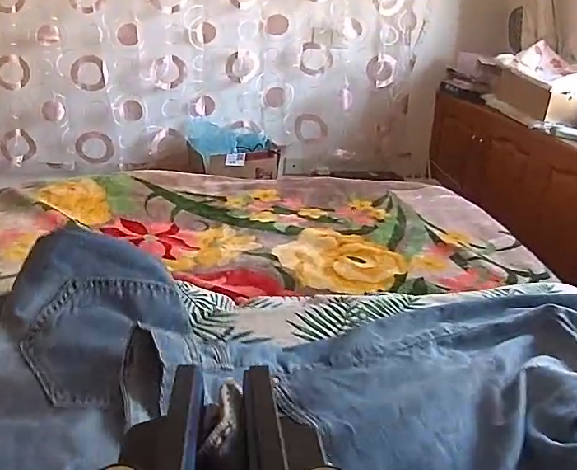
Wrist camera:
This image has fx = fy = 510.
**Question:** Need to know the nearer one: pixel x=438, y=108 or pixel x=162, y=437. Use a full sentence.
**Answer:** Of pixel x=162, y=437 and pixel x=438, y=108, the one nearer the lens is pixel x=162, y=437.

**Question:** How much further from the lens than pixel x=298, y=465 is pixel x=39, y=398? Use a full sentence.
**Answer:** The depth of pixel x=39, y=398 minus the depth of pixel x=298, y=465 comes out to 17.9 centimeters.

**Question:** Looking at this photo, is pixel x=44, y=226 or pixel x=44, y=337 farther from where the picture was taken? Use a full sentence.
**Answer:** Of the pair pixel x=44, y=226 and pixel x=44, y=337, the one farther out is pixel x=44, y=226.

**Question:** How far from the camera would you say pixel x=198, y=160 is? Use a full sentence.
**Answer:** The distance between the camera and pixel x=198, y=160 comes out to 196.2 centimeters.

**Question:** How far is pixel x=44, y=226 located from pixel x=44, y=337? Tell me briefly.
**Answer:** Pixel x=44, y=226 and pixel x=44, y=337 are 81.0 centimeters apart.

